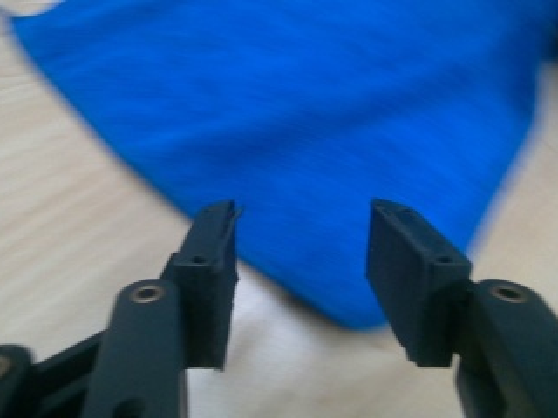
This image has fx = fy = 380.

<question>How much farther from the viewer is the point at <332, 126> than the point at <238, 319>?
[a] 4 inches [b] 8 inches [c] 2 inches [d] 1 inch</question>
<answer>[c] 2 inches</answer>
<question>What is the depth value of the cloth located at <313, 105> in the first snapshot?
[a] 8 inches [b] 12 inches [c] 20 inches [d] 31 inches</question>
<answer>[a] 8 inches</answer>
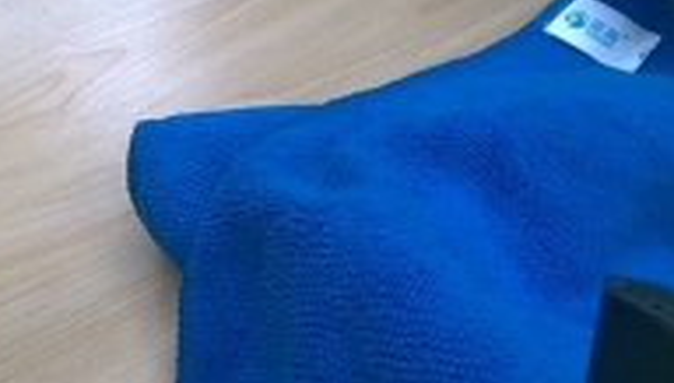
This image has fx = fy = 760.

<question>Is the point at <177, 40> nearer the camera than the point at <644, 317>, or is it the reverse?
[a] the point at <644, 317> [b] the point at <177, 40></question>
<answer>[a] the point at <644, 317></answer>
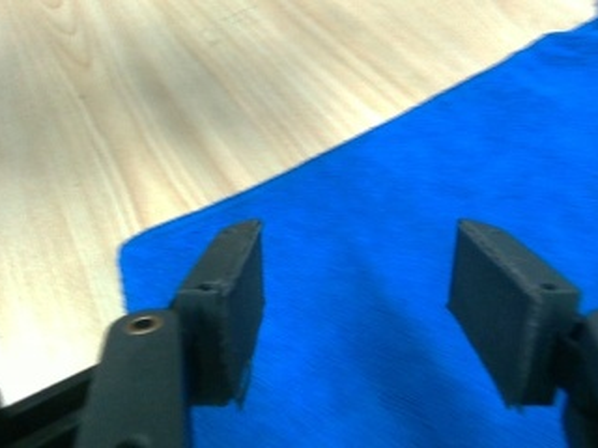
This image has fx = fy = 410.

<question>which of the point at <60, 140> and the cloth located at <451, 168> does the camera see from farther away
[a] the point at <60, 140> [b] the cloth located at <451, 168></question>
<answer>[a] the point at <60, 140></answer>
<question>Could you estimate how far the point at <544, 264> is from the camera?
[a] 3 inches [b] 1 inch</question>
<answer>[a] 3 inches</answer>
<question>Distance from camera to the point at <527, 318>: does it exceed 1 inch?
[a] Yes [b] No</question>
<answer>[a] Yes</answer>
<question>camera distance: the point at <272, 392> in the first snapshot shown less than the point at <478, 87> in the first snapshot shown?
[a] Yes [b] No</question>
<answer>[a] Yes</answer>
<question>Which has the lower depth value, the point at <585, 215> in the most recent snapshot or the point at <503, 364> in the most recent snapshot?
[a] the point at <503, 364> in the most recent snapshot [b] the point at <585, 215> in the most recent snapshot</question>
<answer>[a] the point at <503, 364> in the most recent snapshot</answer>
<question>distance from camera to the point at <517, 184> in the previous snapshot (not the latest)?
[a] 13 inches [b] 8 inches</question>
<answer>[b] 8 inches</answer>
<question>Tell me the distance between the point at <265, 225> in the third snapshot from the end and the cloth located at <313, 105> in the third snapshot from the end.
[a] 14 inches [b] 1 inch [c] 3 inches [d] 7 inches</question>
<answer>[c] 3 inches</answer>
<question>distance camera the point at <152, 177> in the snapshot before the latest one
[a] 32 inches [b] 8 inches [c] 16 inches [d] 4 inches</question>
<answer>[b] 8 inches</answer>
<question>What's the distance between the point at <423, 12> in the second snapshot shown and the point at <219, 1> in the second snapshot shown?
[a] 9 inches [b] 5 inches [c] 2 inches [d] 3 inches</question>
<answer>[d] 3 inches</answer>
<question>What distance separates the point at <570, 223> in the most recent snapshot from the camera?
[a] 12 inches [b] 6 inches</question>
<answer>[b] 6 inches</answer>
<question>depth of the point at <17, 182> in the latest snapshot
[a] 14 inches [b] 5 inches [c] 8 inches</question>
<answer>[c] 8 inches</answer>
